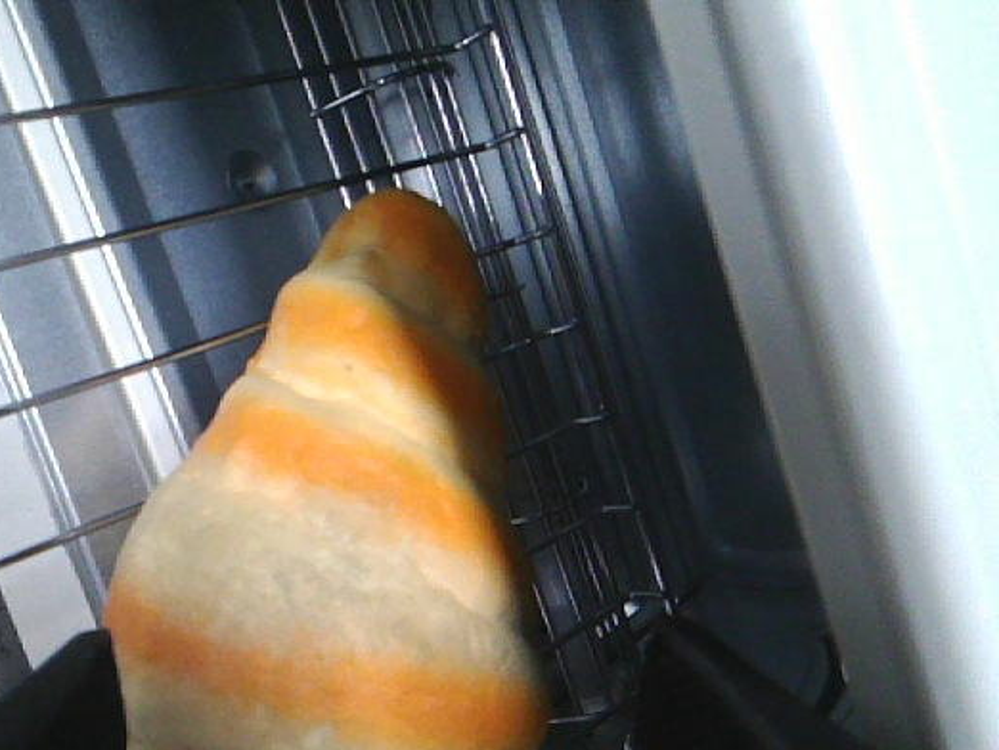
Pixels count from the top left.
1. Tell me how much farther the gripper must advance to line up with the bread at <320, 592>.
0.027 m
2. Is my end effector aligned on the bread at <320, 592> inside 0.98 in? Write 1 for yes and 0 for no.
1
